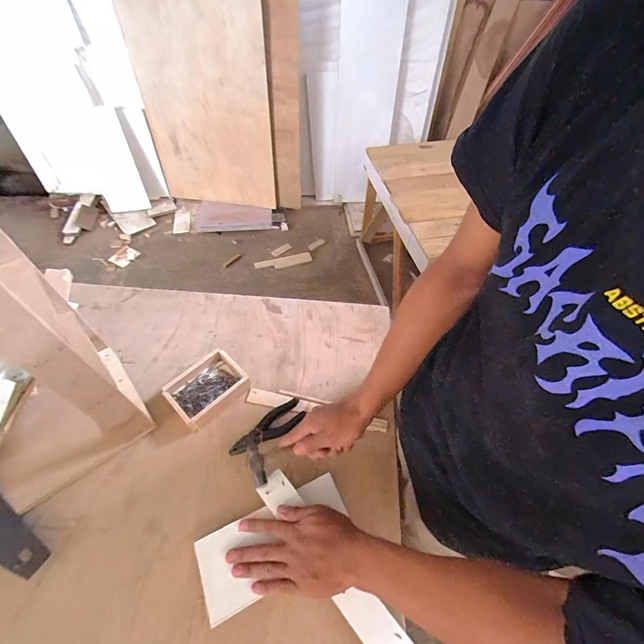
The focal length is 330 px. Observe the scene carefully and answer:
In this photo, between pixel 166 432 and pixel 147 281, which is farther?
pixel 147 281

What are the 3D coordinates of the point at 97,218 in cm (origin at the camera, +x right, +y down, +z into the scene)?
(-145.2, -67.0, 214.5)

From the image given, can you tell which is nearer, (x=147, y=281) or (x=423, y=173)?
(x=423, y=173)

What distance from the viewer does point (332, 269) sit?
6.382 feet

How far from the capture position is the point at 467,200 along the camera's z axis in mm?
1273

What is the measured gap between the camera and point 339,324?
74.9 centimetres

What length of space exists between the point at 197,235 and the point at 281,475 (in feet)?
6.05

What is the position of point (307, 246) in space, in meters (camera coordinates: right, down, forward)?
(-0.089, -0.466, 2.039)

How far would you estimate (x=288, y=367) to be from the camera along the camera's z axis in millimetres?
680

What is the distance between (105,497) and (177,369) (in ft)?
0.79

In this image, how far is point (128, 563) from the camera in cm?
48.7

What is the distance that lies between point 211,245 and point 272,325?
1.47 metres

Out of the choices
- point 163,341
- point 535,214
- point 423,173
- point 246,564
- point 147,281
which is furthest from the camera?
point 147,281

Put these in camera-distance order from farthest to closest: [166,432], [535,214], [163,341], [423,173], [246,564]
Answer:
[423,173], [163,341], [166,432], [246,564], [535,214]

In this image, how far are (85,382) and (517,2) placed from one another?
224.9 centimetres

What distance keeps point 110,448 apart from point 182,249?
65.71 inches

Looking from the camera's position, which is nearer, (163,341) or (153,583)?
(153,583)

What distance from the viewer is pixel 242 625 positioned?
450 mm

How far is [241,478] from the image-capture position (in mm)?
556

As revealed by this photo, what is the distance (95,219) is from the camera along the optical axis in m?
2.13

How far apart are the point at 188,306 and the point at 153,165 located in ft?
6.11

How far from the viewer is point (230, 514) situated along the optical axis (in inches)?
20.73

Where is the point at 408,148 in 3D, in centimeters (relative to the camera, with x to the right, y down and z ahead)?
(38.1, -76.3, 145.9)
